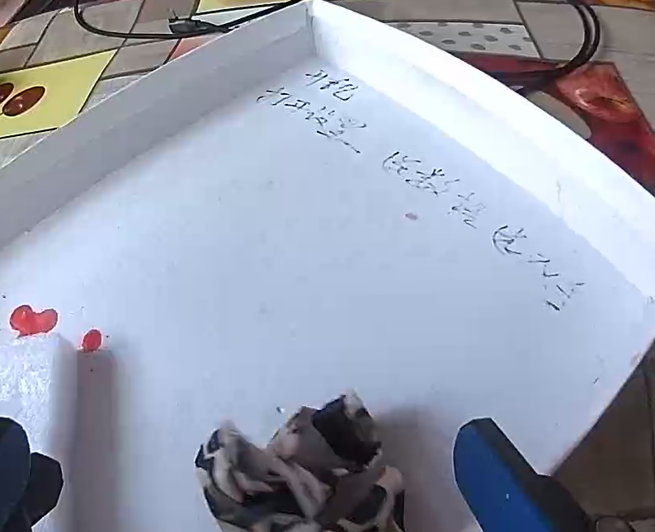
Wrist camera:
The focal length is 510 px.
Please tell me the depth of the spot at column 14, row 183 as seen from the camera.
223 millimetres
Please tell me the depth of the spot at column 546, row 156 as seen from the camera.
208 millimetres
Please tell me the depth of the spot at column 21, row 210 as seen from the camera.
233 millimetres
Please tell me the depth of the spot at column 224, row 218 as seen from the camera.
232 millimetres
